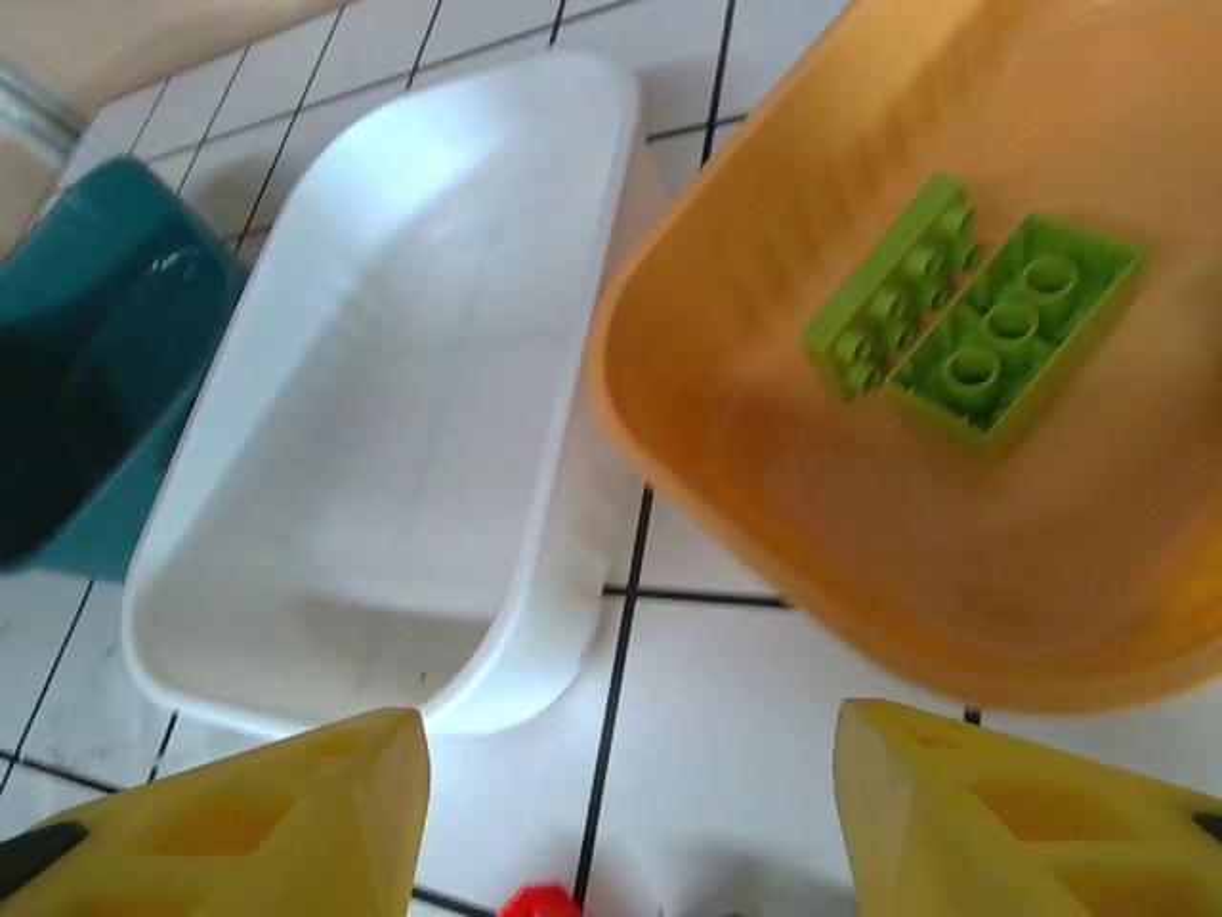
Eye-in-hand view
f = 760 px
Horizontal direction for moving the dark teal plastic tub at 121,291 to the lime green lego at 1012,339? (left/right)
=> Right.
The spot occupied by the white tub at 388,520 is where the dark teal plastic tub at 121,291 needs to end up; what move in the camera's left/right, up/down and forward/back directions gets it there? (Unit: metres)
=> 0.212 m right, then 0.129 m down, then 0.160 m back.
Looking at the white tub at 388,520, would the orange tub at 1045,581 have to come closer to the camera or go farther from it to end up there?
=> Farther.
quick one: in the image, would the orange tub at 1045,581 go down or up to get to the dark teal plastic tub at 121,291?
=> Up.
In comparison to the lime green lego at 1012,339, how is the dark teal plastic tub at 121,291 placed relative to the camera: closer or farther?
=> Farther.
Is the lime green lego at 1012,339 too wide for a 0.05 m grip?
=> No.
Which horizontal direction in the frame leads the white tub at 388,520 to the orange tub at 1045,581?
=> Right.
